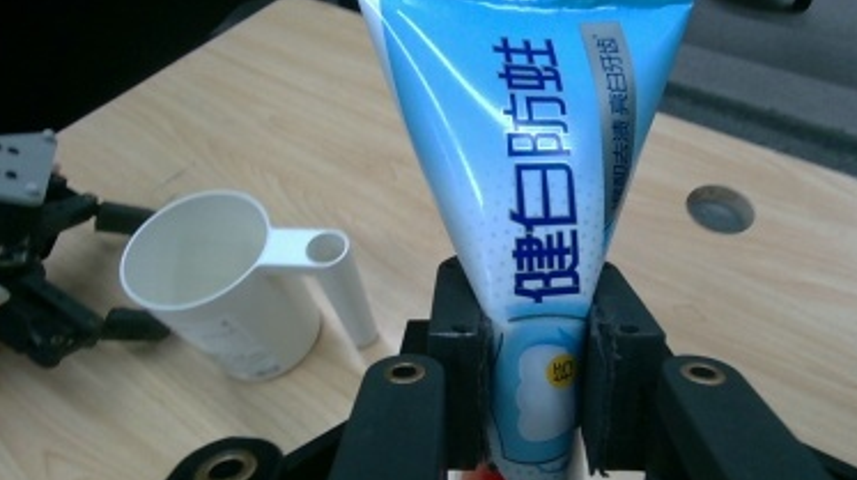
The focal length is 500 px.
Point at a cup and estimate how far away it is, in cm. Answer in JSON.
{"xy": [214, 267], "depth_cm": 29.5}
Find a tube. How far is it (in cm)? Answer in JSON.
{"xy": [524, 70], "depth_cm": 7.9}
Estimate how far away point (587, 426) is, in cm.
8.5
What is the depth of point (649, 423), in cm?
7.6
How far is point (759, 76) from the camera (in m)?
1.424
